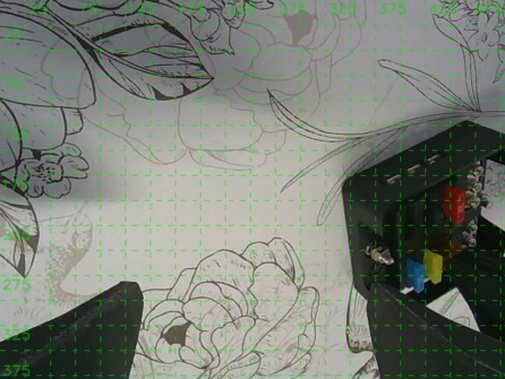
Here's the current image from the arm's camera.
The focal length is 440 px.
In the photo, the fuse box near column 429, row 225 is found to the right of the gripper.
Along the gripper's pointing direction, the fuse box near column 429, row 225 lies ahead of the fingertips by 2.8 in.
